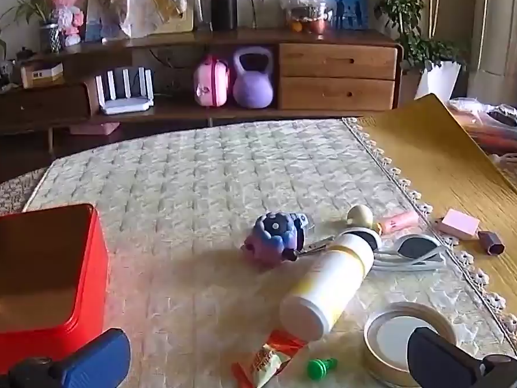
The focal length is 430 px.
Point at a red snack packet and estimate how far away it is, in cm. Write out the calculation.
Location: (278, 348)
Edge pixels: (238, 383), (293, 337)
Span in the image = √((293 - 238)² + (383 - 337)²) = 72 px
Physical span ≈ 5.5 cm
Distance from the camera = focal length · physical span / span in the image = 430 · 5.5 / 72 = 32.8 cm
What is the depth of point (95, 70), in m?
1.780
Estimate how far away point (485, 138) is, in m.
0.673
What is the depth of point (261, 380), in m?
0.303
